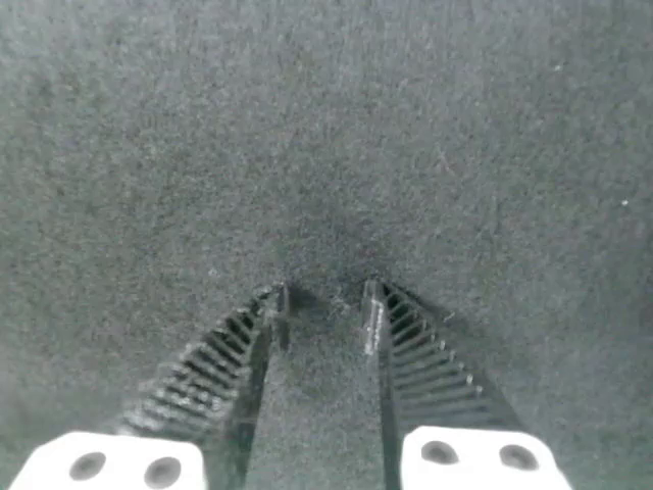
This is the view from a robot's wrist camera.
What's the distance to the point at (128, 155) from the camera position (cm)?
12.7 cm
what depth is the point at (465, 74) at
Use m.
0.115 m
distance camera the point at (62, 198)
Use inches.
5.2 in
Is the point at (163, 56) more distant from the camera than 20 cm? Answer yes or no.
no
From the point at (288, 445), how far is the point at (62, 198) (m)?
0.101 m
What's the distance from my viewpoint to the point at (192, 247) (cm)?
13.2 cm
